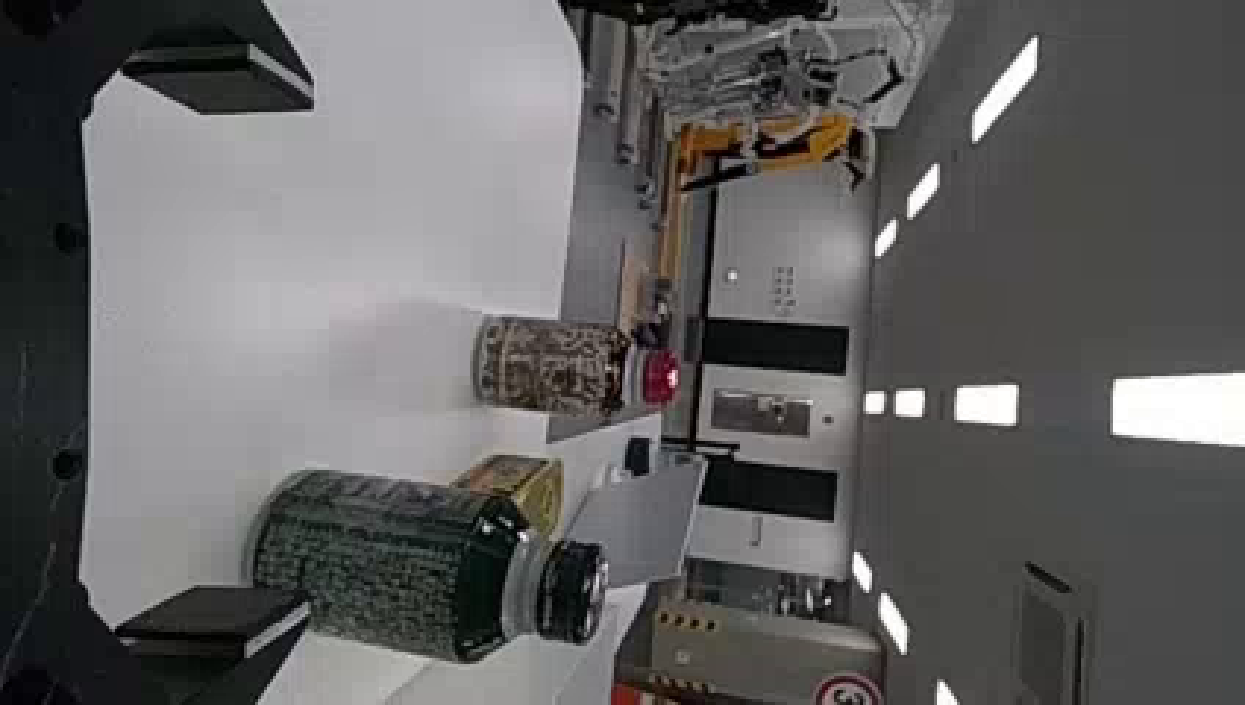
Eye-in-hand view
> Width across the dark bottle, please.
a: 62 mm
b: 35 mm
a
> What is the longest dimension of the dark bottle?
a: 89 mm
b: 138 mm
b
